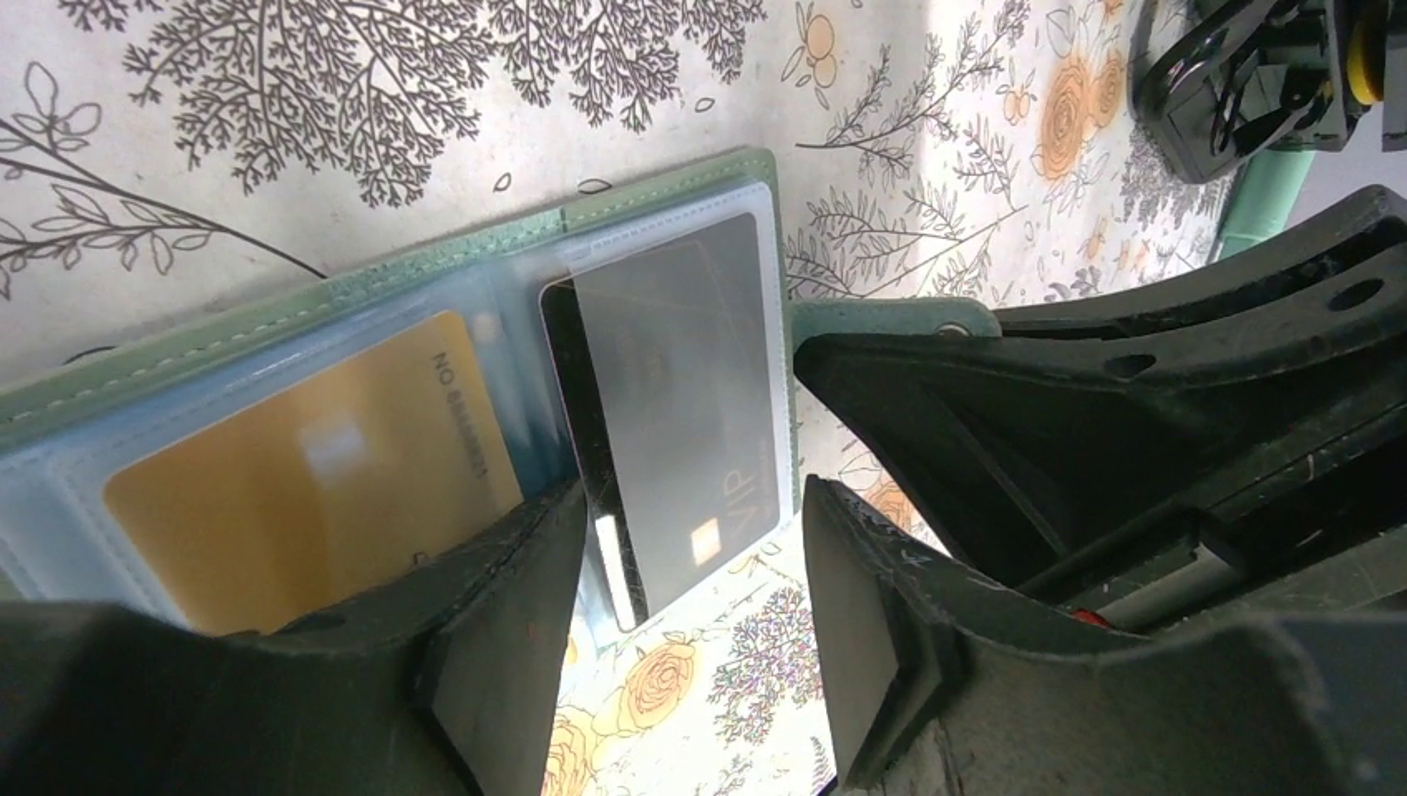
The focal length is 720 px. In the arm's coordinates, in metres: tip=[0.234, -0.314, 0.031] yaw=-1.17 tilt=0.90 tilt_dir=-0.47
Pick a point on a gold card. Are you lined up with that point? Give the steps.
Gold card: at (339, 481)
Where the gripper would land if it went straight down: (656, 476)
Offset right in the image: about -0.063 m
Offset up in the image: about 0.018 m
Image right, in the arm's axes = (cos(yaw), sin(yaw)) = (cos(-1.17), sin(-1.17)) = (0.390, -0.921)
Image up, in the arm's axes = (-sin(yaw), cos(yaw)) = (0.921, 0.390)
Move = offset right * image right + offset up * image up = -0.063 * (0.390, -0.921) + 0.018 * (0.921, 0.390) = (-0.008, 0.065) m
New position = tip + move = (0.234, -0.314) + (-0.008, 0.065) = (0.226, -0.249) m
Length of the move = sqrt((-0.008)^2 + 0.065^2) = 0.065 m
Lined up (within 0.02 m)? 0.065 >= 0.02, so no
